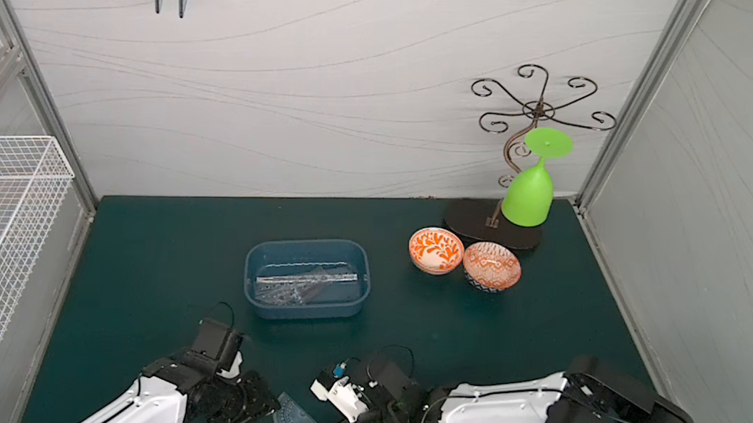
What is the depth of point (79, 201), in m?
1.228
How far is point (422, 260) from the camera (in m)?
1.103
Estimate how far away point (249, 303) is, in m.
0.980
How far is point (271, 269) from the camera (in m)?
1.096
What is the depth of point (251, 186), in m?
1.222
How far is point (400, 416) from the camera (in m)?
0.708
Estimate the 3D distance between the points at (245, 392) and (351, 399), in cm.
16.5
